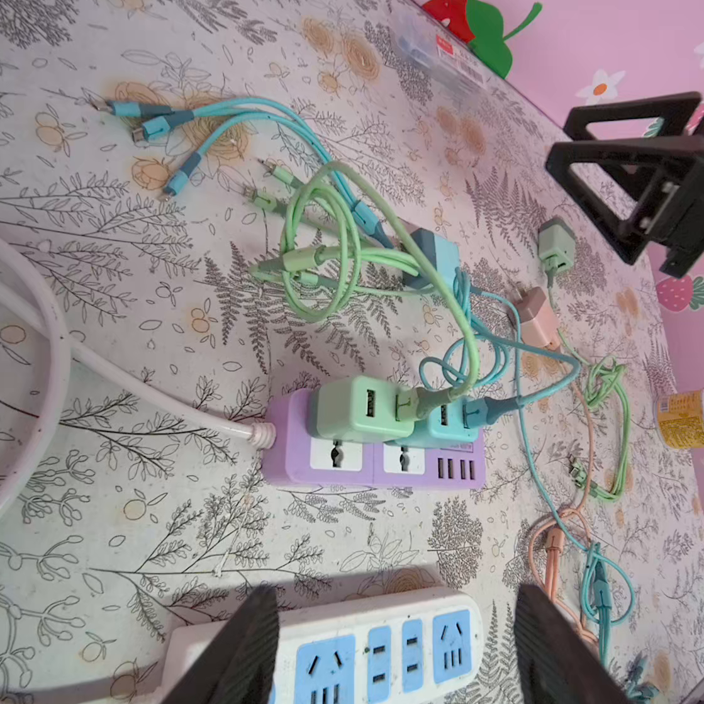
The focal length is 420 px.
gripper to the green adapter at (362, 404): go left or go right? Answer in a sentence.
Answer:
To bring the tool in line with the green adapter at (362, 404), nudge it left.
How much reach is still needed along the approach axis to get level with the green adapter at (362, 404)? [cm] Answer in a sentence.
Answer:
Only counting the approach direction, the green adapter at (362, 404) is forward of the fingertip plane by 11.3 cm.
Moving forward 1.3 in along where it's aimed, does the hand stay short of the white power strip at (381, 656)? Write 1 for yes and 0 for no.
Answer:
1
